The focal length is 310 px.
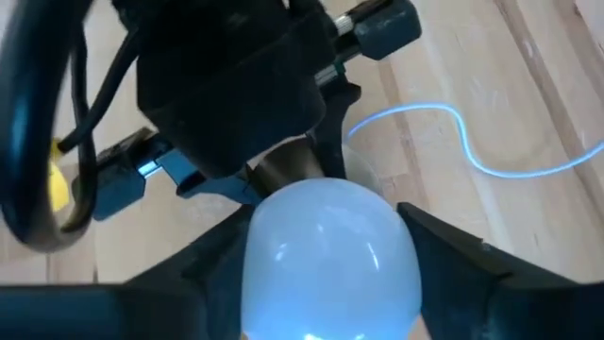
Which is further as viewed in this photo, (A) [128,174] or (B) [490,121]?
(B) [490,121]

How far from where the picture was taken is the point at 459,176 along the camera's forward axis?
0.239m

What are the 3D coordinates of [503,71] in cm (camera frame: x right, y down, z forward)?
(16.7, -8.2, 25.2)

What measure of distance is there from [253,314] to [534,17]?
12.71 inches

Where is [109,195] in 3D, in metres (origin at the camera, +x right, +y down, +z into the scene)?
(-0.086, 0.011, 0.138)

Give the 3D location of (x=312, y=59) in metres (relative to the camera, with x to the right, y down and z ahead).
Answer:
(0.003, -0.032, 0.088)

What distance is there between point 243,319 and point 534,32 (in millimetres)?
315

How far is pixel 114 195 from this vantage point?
0.139 metres

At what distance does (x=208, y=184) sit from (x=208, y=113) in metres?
0.076

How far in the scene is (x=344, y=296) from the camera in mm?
83

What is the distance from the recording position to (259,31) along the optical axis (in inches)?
3.15

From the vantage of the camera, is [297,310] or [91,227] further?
[91,227]

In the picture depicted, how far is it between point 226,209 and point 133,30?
0.562 feet

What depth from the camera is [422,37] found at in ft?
0.870

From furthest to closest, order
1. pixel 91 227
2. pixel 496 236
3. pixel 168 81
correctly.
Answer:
pixel 91 227 > pixel 496 236 > pixel 168 81

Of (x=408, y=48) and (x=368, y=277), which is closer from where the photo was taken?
(x=368, y=277)

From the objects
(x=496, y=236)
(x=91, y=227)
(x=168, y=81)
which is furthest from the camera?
(x=91, y=227)

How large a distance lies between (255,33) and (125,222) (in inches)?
9.24

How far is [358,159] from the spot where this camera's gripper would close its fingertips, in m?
0.114

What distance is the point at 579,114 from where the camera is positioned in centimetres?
24.0

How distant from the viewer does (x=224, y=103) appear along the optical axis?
8.3 cm

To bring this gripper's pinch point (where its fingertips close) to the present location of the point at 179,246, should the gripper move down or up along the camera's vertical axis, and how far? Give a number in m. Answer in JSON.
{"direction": "down", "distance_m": 0.042}

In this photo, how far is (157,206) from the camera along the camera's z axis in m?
0.256

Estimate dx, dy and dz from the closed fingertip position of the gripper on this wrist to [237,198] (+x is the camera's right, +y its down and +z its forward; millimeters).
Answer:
(-46, -3, 65)

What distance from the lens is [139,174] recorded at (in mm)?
139

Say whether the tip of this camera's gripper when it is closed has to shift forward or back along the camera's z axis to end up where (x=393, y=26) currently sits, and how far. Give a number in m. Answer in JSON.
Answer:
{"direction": "forward", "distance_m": 0.031}

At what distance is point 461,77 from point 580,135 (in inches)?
3.87
